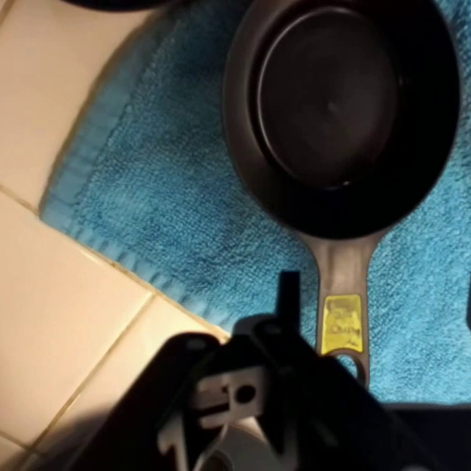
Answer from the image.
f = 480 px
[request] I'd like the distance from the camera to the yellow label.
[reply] 17.8 cm
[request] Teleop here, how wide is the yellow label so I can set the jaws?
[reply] 1.5 cm
